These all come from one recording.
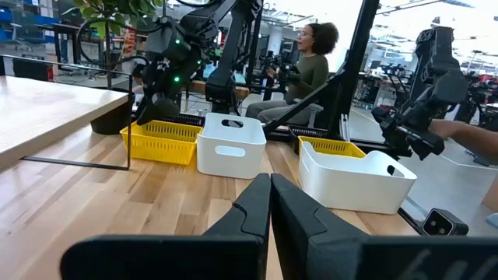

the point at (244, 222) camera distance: 63 mm
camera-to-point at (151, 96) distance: 537 mm
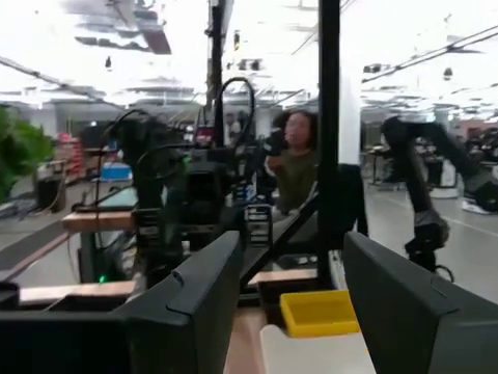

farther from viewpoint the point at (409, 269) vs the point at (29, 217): the point at (29, 217)
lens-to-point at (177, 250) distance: 450 mm
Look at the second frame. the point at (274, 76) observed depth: 4621 mm
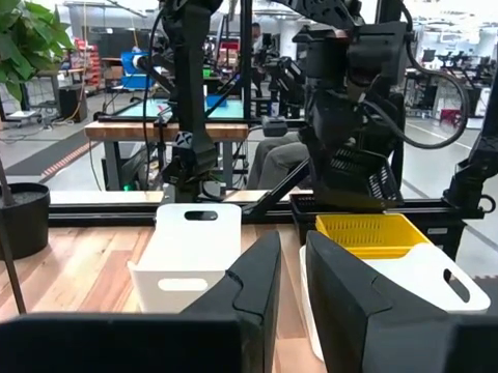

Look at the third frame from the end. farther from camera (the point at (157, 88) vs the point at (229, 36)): the point at (229, 36)
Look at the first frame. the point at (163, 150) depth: 524 mm
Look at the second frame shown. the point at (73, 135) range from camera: 4870 mm
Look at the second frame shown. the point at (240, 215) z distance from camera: 451 mm
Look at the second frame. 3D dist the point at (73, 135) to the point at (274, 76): 2954 mm
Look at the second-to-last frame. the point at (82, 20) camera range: 4478 mm
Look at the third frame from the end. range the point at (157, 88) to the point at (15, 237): 336 mm
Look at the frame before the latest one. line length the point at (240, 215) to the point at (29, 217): 5408 mm
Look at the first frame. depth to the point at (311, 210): 71 mm
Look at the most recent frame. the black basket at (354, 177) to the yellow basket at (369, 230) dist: 98 mm
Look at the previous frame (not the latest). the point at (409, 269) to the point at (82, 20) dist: 5387 mm
